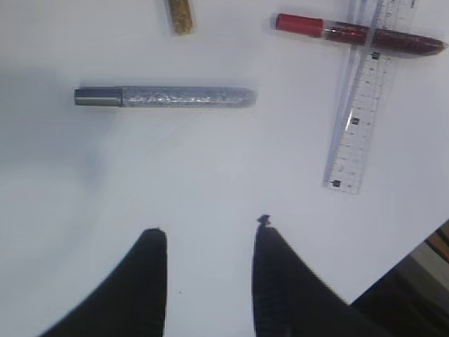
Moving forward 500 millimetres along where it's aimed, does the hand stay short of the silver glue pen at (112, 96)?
No
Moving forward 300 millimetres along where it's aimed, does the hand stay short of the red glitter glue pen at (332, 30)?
No
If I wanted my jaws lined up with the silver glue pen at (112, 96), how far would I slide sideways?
Left 0.067 metres
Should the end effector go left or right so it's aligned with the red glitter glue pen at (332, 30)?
Right
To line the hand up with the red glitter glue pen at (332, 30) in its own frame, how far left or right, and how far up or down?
Right 0.090 metres; up 0.032 metres
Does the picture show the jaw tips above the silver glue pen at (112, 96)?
No
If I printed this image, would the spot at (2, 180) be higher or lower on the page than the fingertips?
Higher
